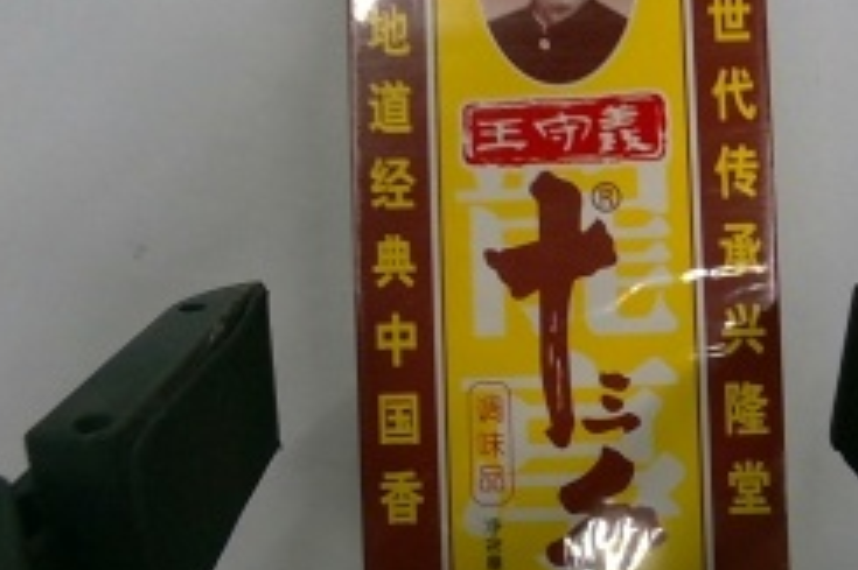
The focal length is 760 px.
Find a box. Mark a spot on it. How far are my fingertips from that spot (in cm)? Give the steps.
Where the fingertips would meet: pixel (548, 334), depth ~ 11.4 cm
Box: pixel (569, 309), depth ~ 10.6 cm
Forward = object depth - fingertip depth = 10.6 - 11.4 = -0.8 cm
Right of the fingertips ~ 0.2 cm
Down from the fingertips ~ -0.4 cm
Distance = sqrt(forward**2 + right**2 + down**2) = sqrt((-0.8)**2 + 0.2**2 + (-0.4)**2) = 0.9 cm
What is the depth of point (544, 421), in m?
0.105
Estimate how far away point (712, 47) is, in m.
0.108
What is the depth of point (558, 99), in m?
0.109
